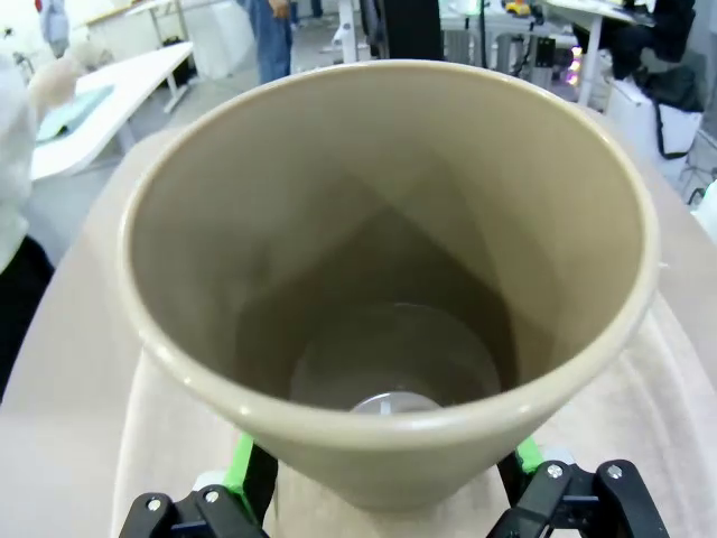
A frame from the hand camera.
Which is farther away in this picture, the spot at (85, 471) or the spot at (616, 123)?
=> spot at (616, 123)
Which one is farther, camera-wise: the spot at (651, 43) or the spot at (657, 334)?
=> spot at (651, 43)
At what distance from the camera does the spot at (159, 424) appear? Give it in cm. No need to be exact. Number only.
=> 18
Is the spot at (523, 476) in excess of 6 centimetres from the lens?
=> Yes
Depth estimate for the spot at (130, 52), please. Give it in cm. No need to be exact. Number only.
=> 288
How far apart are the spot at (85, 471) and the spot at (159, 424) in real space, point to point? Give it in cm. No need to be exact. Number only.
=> 7
